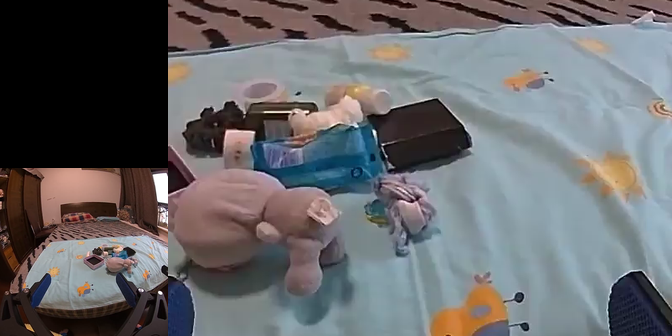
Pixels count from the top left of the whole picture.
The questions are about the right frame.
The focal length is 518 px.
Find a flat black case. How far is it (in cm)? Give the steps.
Pixel: (424, 134)
Opposite edges: (380, 148), (460, 121)
Span in the image = sqrt((460 - 380)^2 + (148 - 121)^2) = 84 px
Real span: about 7.0 cm
Depth = focal length * real span / span in the image = 518 * 7.0 / 84 = 43.2 cm
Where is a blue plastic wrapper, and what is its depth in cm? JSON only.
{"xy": [318, 158], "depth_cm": 38.8}
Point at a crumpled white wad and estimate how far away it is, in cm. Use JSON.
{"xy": [326, 114], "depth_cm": 41.7}
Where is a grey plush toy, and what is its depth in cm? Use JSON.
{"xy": [255, 216], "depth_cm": 29.6}
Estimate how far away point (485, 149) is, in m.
0.43
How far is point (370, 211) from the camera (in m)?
0.37
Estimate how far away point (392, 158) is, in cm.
41.1
